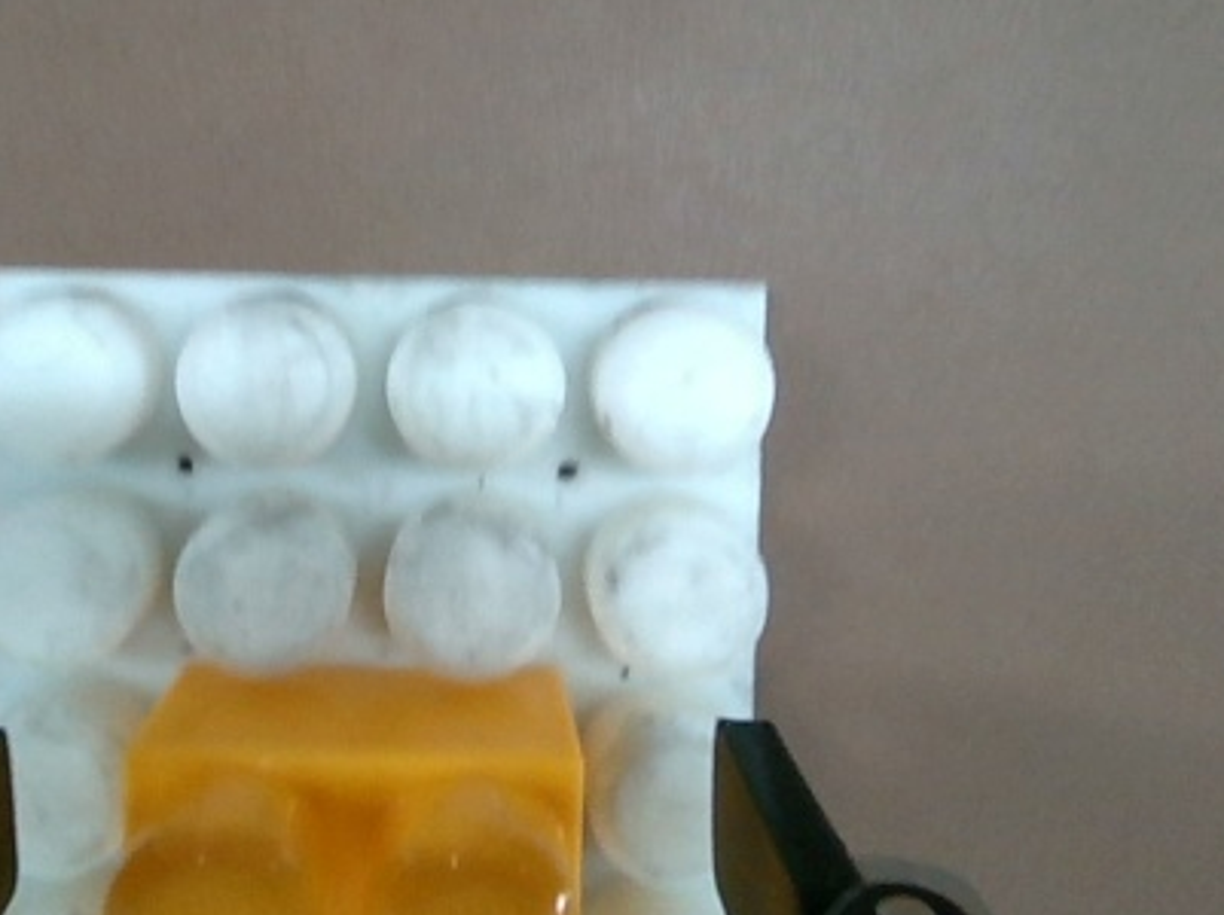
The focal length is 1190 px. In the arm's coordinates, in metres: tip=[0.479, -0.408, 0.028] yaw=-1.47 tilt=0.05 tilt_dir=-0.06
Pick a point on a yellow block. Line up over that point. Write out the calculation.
Yellow block: at (358, 840)
Where the gripper would land: (368, 746)
Gap right in the image ≈ -0.001 m
Gap up in the image ≈ -0.008 m
Image right, in the arm's axes = (cos(yaw), sin(yaw)) = (cos(-1.47), sin(-1.47)) = (0.101, -0.995)
Image up, in the arm's axes = (-sin(yaw), cos(yaw)) = (0.995, 0.101)
Move = gap right · image right + gap up · image up = -0.001 · (0.101, -0.995) + (-0.008) · (0.995, 0.101) = (-0.008, 0.000) m
Target = tip + move = (0.479, -0.408) + (-0.008, 0.000) = (0.471, -0.408) m
Distance to move = √((-0.008)² + 0.000²) = 0.008 m
Already lined up (within 0.02 m)? 0.008 < 0.02, so yes
